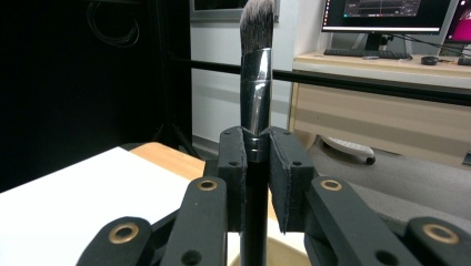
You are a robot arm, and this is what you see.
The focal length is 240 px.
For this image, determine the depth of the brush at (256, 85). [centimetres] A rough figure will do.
8 centimetres
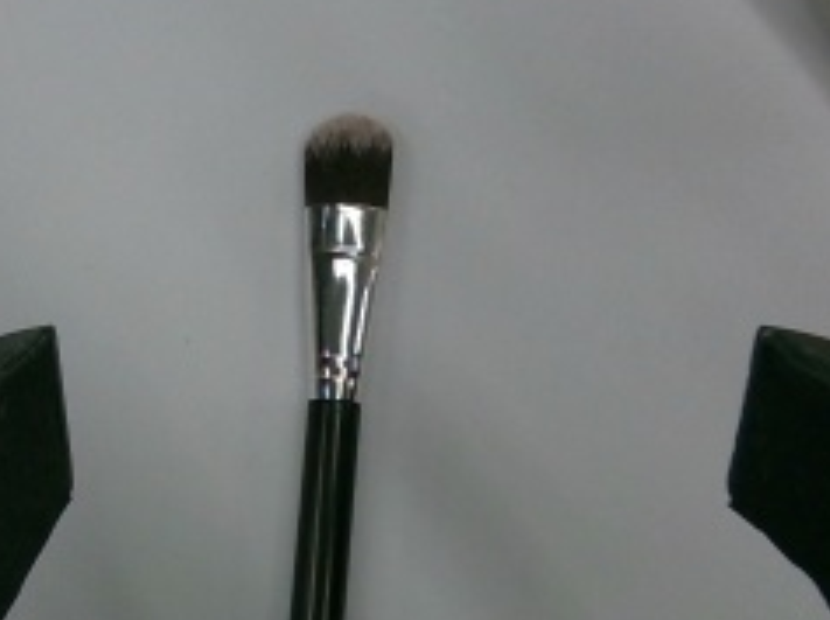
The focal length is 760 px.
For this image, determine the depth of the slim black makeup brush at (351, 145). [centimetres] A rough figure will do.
18 centimetres
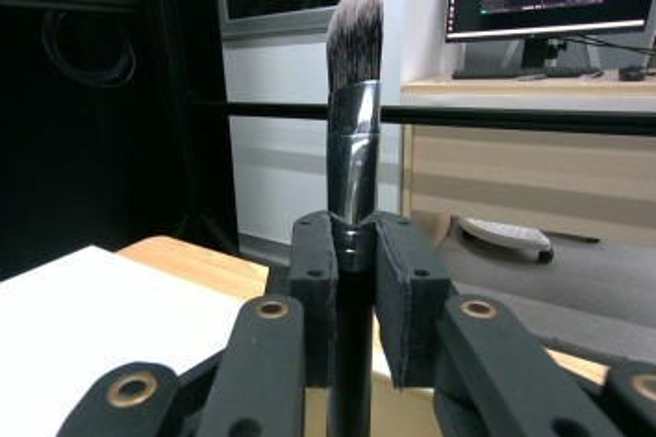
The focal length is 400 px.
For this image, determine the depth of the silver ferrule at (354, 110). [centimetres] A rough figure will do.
8 centimetres
